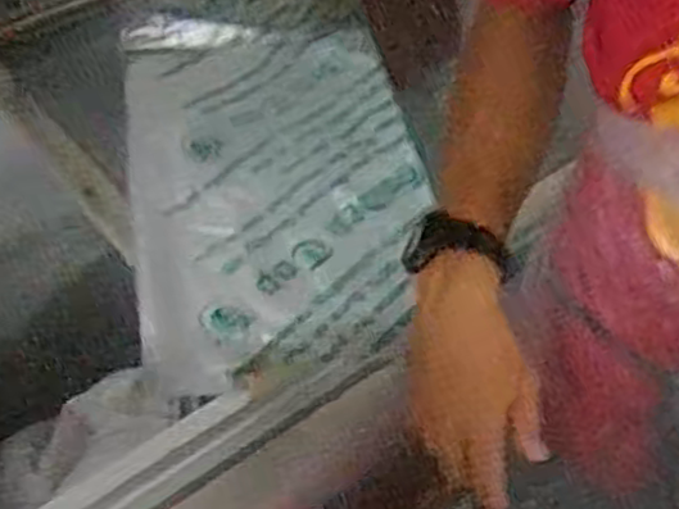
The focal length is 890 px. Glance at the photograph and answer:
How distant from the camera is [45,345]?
1264 millimetres

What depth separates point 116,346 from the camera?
4.199 ft

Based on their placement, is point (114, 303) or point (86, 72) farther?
point (114, 303)

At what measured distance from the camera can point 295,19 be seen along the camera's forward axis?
103.8 cm

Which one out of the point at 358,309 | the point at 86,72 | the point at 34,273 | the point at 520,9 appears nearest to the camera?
the point at 358,309

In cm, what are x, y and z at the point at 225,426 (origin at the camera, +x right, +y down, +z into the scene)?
(-8.9, 13.5, 69.5)

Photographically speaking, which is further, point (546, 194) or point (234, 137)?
point (234, 137)

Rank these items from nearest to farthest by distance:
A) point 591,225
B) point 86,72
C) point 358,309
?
point 591,225 < point 358,309 < point 86,72

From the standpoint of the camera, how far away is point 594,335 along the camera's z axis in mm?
641

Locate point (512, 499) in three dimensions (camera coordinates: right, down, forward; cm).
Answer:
(14.0, 19.7, 71.3)

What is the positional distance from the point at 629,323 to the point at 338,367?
9.64 inches

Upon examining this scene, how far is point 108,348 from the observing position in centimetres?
127.8

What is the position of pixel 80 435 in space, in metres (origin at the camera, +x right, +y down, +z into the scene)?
(-0.370, 0.258, 1.268)

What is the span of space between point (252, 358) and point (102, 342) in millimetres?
587

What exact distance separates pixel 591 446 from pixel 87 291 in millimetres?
772

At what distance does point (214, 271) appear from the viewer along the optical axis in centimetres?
81.2

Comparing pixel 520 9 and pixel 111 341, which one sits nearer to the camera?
pixel 520 9

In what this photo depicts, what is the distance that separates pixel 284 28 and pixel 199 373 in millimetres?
471

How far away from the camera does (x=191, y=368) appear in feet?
2.468

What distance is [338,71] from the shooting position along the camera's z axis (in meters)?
1.005

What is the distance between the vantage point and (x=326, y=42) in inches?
40.86

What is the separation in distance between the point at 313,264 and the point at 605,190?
31.2 cm

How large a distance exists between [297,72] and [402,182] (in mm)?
227
